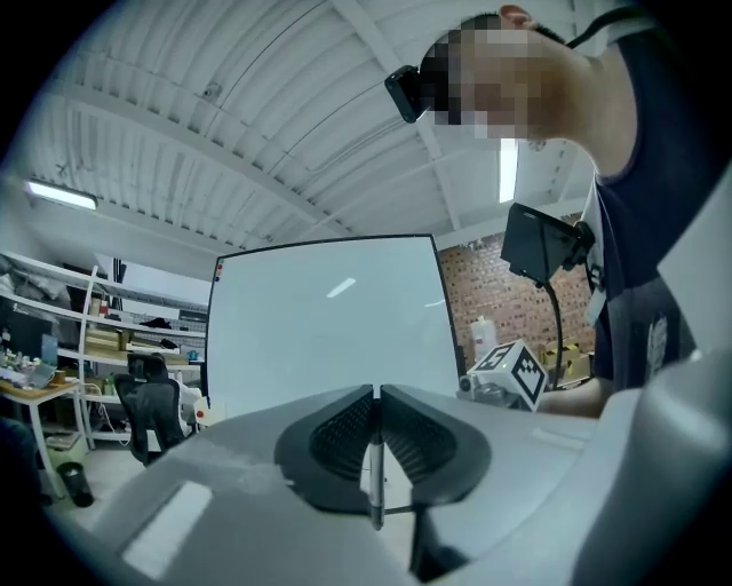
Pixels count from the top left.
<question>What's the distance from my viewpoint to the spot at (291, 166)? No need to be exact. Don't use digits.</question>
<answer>One hundred twenty-nine centimetres</answer>
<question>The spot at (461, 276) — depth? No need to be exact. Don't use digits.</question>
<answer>Two hundred fifteen centimetres</answer>
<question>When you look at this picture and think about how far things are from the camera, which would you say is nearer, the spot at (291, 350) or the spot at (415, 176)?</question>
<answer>The spot at (291, 350)</answer>
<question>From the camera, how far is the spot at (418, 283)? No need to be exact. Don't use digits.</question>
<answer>Seventy-one centimetres</answer>
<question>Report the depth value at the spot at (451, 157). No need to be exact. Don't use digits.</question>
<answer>One hundred twenty-two centimetres</answer>
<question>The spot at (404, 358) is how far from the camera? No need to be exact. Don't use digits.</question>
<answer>Sixty-three centimetres</answer>
